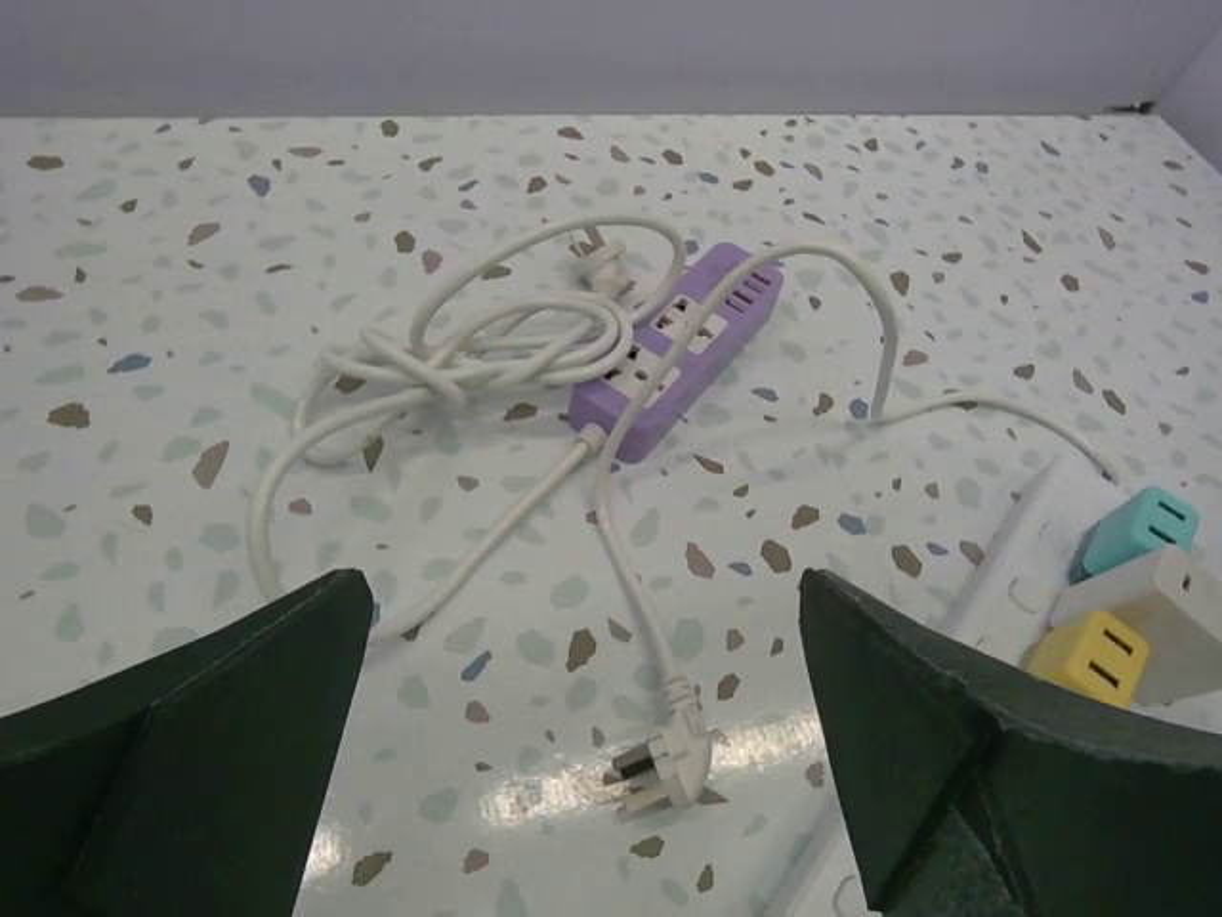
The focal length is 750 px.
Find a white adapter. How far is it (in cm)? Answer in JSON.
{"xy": [1159, 593], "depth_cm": 28.8}
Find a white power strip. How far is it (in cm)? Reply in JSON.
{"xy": [999, 616], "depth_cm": 34.0}
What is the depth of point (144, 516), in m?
0.334
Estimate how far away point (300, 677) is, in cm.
11.5
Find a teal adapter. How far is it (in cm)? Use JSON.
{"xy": [1156, 520], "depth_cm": 32.8}
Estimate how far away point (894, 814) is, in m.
0.100
